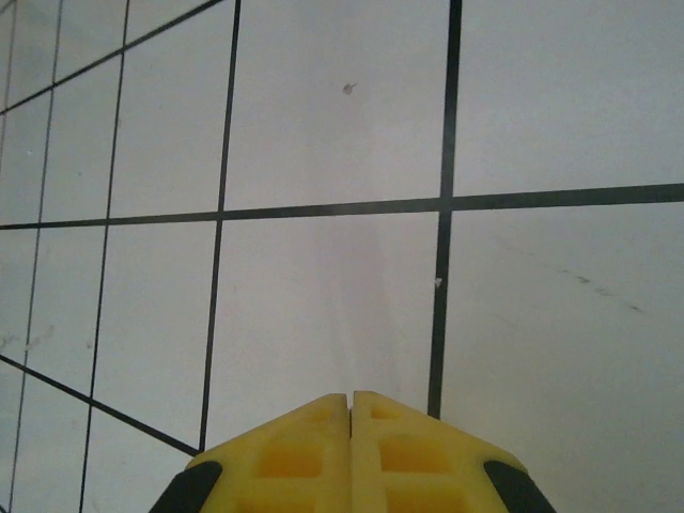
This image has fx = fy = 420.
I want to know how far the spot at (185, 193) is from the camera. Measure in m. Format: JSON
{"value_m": 0.193}
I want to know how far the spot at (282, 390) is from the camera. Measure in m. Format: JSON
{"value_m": 0.150}
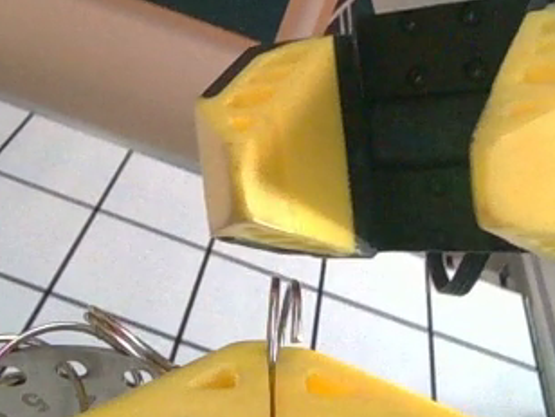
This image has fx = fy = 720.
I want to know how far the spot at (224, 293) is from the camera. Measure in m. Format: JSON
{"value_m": 0.576}
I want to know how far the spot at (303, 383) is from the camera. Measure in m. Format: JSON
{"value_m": 0.082}
